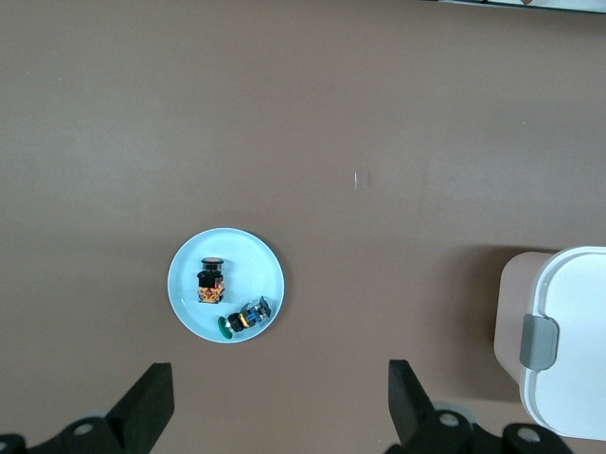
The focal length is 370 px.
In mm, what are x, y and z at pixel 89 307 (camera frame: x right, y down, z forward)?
(-360, 128, 606)

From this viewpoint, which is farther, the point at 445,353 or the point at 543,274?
the point at 445,353

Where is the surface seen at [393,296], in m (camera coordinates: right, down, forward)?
(0.141, 0.105, 0.590)

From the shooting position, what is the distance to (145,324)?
60.6 cm

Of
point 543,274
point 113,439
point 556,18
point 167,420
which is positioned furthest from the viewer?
point 556,18

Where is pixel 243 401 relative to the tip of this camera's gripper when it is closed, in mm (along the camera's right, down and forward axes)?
(-94, 224, 448)

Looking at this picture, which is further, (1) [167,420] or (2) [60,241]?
(2) [60,241]

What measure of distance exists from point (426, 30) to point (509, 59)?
0.443ft

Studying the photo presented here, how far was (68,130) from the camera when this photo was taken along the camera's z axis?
583mm

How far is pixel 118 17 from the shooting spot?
566 mm

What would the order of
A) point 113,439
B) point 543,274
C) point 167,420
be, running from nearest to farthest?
point 113,439, point 167,420, point 543,274

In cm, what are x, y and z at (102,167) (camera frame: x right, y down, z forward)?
(-32.7, -10.2, 58.7)

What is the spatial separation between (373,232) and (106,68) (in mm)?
495

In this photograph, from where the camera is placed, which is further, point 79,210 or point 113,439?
point 79,210

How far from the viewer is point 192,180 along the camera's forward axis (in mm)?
585

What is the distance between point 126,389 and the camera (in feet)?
2.019

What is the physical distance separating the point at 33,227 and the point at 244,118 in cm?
39.1

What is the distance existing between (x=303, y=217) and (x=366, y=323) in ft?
0.657

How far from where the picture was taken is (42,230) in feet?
1.959

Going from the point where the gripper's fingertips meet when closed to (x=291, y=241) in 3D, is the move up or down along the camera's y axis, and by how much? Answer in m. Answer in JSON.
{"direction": "up", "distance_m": 0.045}

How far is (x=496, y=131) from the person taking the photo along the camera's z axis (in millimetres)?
566

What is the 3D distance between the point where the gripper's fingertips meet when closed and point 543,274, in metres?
0.399

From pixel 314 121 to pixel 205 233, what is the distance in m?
0.243

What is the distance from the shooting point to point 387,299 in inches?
23.27

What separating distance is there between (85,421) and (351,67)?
56.8cm

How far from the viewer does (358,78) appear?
0.565 metres

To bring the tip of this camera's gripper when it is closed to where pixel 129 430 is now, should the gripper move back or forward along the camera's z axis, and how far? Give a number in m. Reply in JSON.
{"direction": "back", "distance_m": 0.050}
